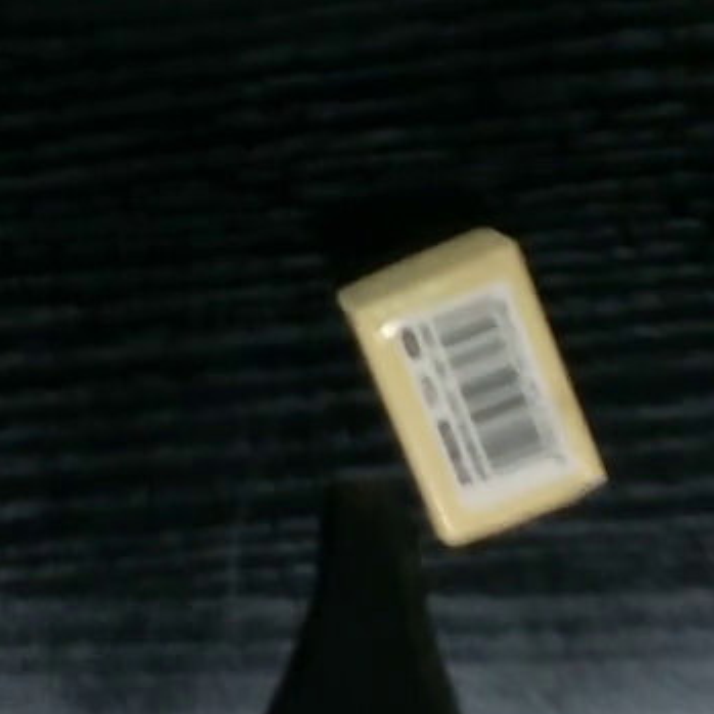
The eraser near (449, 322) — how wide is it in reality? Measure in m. I'd say 0.023 m.
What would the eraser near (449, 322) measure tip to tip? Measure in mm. Around 37 mm, longest side.
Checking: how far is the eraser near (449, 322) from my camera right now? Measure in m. Approximately 0.157 m.
